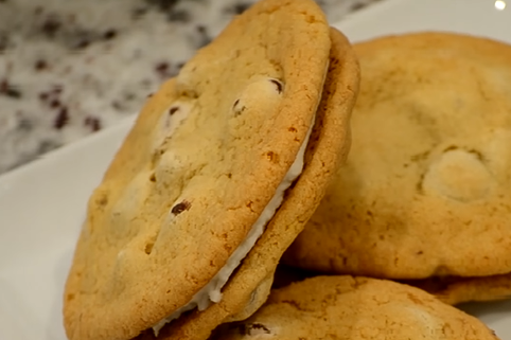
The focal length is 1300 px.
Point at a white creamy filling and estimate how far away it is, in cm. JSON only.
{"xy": [245, 247], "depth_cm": 25.5}
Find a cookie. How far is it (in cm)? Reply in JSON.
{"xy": [276, 232], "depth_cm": 25.5}
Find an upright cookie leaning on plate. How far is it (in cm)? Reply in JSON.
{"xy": [460, 168], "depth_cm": 29.0}
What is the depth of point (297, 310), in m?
0.279
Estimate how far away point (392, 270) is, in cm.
28.7
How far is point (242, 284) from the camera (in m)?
0.255
